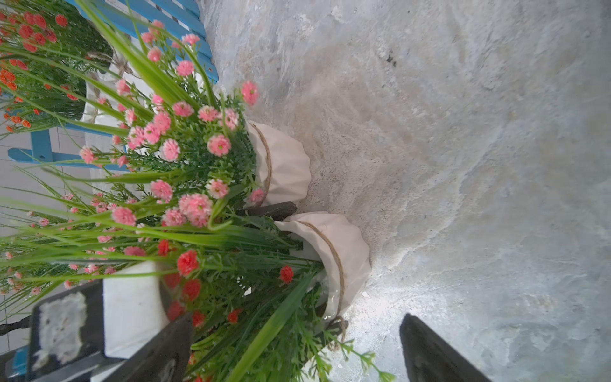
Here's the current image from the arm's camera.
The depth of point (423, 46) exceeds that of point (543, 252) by 32 mm.
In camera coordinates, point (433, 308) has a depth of 182 mm.
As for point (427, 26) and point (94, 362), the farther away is point (427, 26).
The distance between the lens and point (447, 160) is 173 mm.
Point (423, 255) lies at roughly 185 mm from the camera.
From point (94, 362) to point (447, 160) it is 241 mm.
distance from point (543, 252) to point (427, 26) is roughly 181 mm
